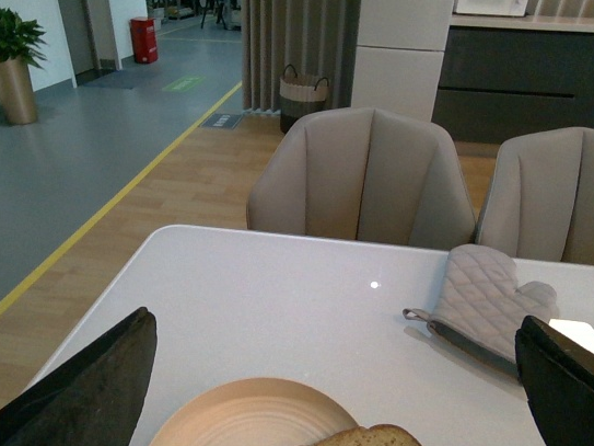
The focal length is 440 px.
Please tell me the depth of the surface at (444, 384) as seen from the camera.
=> approx. 51.7 cm
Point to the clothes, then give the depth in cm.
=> not found
Need depth of the surface at (408, 385) from the camera.
=> approx. 51.6 cm
At what distance from the camera does the plate at (219, 431) appear?
=> approx. 45.1 cm
